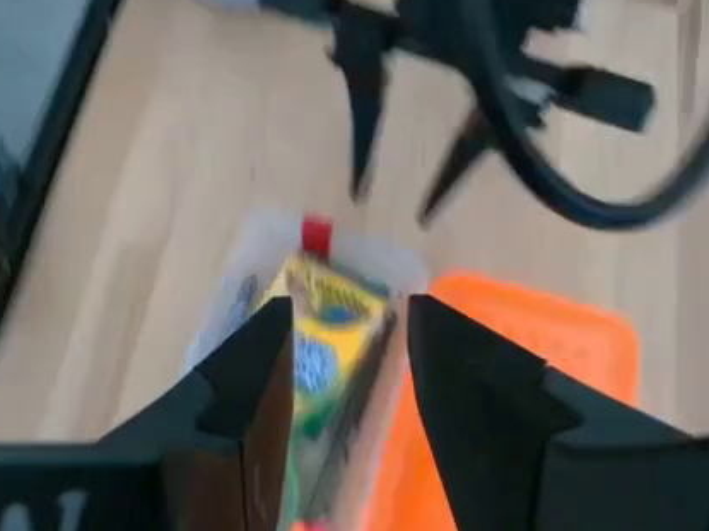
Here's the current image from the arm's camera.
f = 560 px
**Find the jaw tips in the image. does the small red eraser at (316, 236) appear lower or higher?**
higher

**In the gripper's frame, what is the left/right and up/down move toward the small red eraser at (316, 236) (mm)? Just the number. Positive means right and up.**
(-2, -90)

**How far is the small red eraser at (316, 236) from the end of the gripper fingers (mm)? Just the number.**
294

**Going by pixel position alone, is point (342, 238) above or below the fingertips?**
above

